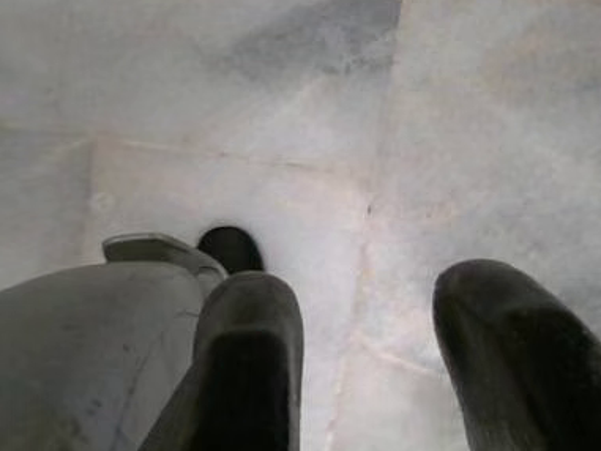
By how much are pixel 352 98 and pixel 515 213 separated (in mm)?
201

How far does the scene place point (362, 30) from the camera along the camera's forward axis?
643 millimetres

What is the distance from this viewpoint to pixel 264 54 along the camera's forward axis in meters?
0.638

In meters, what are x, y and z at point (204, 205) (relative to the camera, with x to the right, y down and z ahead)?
(-0.094, -0.019, 0.628)

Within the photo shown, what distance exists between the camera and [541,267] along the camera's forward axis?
25.58 inches

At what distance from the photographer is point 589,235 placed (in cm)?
65.4

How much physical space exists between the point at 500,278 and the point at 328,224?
1.794 ft

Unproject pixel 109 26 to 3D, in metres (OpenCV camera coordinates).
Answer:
(-0.186, -0.194, 0.632)

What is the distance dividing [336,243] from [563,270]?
0.237 m

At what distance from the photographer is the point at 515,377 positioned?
0.225ft

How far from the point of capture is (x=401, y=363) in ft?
2.087

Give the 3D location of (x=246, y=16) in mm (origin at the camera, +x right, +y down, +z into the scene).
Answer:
(-53, -205, 639)

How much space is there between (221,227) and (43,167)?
0.183 m

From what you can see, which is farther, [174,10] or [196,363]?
[174,10]

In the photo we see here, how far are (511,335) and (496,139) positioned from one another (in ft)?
1.997

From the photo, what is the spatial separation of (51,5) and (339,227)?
0.355 meters

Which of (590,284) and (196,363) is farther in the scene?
(590,284)

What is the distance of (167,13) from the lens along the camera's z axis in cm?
63.4

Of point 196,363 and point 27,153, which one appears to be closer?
point 196,363

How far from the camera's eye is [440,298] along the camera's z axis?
0.320ft

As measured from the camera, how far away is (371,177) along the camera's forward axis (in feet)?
2.093
